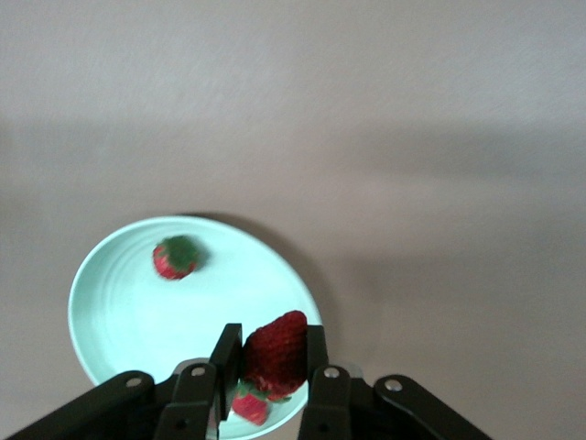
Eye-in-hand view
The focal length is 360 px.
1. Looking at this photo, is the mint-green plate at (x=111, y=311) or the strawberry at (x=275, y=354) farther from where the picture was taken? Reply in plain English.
In terms of distance to the camera, between the mint-green plate at (x=111, y=311) and the strawberry at (x=275, y=354) the larger belongs to the mint-green plate.
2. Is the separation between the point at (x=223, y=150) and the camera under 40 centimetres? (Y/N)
Y
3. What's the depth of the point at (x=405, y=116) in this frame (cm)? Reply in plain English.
Looking through the camera, the point at (x=405, y=116) is about 23.1 centimetres away.
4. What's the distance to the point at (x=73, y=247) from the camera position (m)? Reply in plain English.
The distance between the lens and the point at (x=73, y=247) is 0.284 metres.
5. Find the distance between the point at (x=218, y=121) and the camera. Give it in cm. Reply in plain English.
Along the camera's viewing axis, the point at (x=218, y=121) is 24.3 centimetres out.
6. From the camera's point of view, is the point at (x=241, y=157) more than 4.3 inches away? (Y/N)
Y
